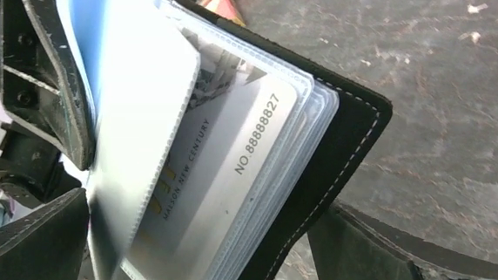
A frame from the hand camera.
If this photo were rotated a quarter turn counterclockwise, would the sleeves at pixel x=318, y=97 end up below or above the top credit card at pixel x=225, y=179? above
Cutting a strip off one side of this photo to lose the top credit card at pixel x=225, y=179 but keep the sleeves at pixel x=318, y=97, which side should I cut, left or right? left
